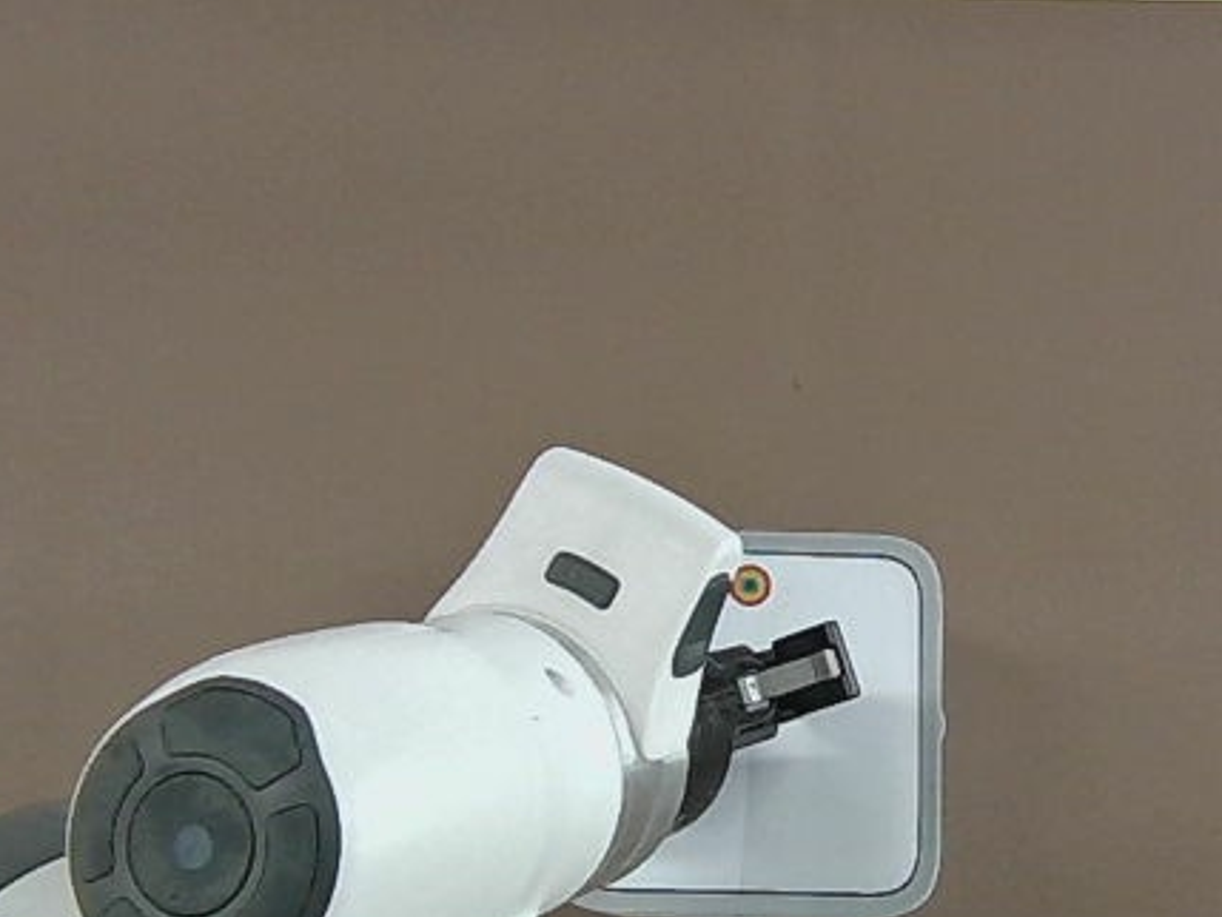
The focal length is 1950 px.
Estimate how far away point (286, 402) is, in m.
0.90
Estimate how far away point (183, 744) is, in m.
0.44
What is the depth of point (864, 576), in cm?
76.9
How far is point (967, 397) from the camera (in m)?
0.90
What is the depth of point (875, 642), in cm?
76.6
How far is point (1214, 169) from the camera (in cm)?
92.3
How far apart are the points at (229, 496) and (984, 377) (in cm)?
35.1
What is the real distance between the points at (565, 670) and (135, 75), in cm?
55.2
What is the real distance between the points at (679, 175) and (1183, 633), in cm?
32.0
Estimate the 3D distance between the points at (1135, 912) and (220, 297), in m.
0.51
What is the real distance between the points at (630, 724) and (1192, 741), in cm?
40.7
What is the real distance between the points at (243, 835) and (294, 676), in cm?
4.0
